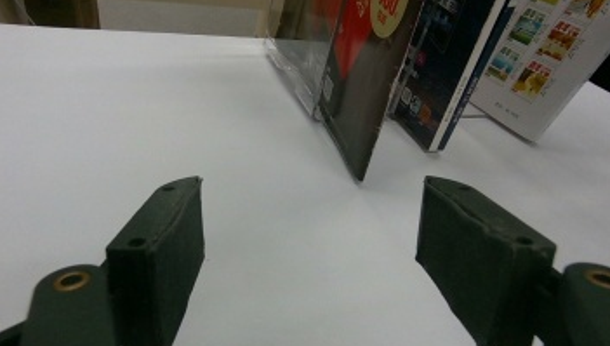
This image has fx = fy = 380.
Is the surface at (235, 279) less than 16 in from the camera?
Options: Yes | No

Yes

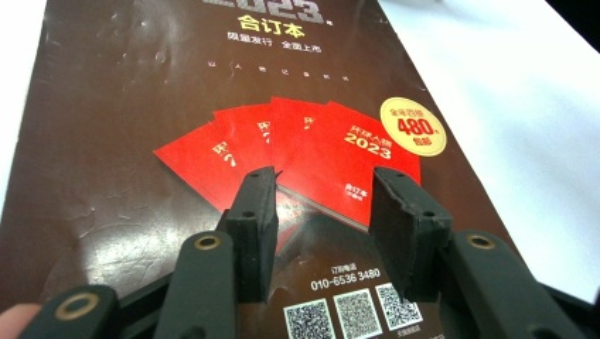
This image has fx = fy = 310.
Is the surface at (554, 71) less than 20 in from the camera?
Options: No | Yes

Yes

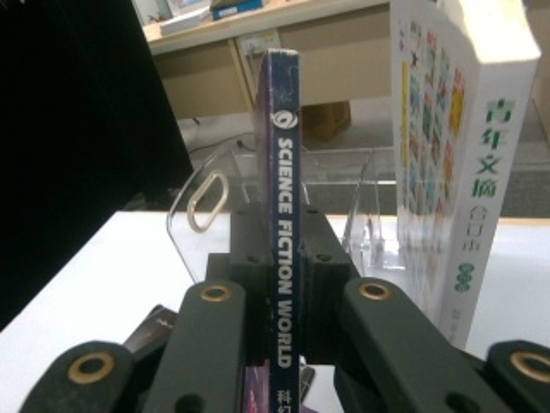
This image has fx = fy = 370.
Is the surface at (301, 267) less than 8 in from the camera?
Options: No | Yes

Yes

